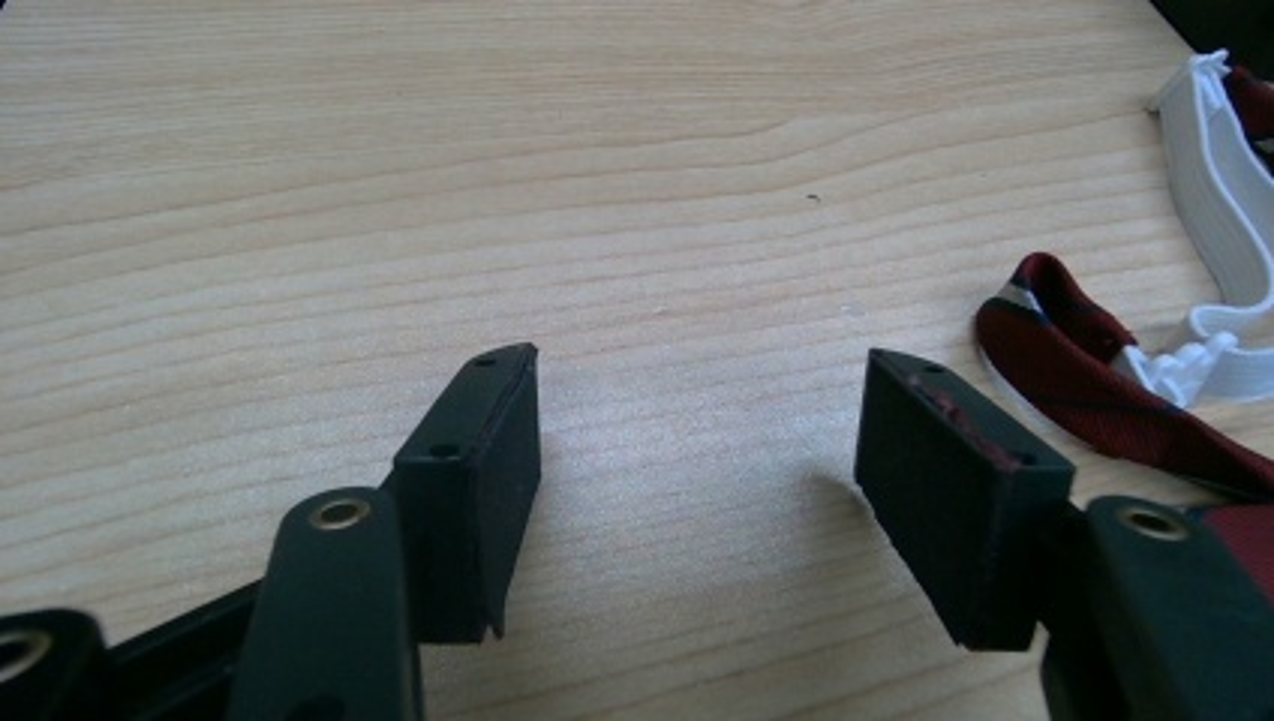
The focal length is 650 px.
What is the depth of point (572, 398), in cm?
11.8
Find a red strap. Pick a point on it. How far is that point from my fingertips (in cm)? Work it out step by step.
Where the fingertips would meet: at (693, 404), depth ≈ 11.4 cm
Red strap: at (1050, 337), depth ≈ 11.2 cm
Forward = object depth − fingertip depth = 11.2 − 11.4 = -0.2 cm
Right of the fingertips ≈ 6.2 cm
Down from the fingertips ≈ -1.1 cm
Straight-line distance = √(forward² + right² + down²) = √((-0.2)² + 6.2² + (-1.1)²) = 6.3 cm
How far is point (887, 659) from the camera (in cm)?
9.8
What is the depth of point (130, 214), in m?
0.132
